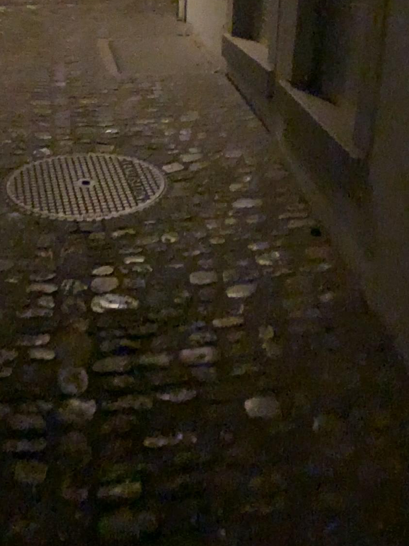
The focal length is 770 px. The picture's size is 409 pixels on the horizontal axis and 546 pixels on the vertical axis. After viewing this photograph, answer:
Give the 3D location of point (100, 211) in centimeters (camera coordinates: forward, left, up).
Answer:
(301, 41, 24)

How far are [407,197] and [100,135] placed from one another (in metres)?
2.07

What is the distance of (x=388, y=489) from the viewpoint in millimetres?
1748

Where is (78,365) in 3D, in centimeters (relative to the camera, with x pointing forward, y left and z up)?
(212, 34, -25)

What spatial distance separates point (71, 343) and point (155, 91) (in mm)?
2505

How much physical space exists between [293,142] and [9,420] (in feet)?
6.47

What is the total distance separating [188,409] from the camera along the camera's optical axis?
197 cm

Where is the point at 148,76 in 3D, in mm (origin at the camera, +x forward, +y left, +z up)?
(4627, 342, 1195)

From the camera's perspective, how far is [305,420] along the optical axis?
194 centimetres

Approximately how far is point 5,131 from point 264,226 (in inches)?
61.6

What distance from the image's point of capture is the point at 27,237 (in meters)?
2.78

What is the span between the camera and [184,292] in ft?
8.11

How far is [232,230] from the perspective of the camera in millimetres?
2866

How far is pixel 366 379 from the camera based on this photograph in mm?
2078

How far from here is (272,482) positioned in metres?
1.76

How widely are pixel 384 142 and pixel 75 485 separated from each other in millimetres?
1282

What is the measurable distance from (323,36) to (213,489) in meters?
2.06

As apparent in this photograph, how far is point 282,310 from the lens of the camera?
2381 mm
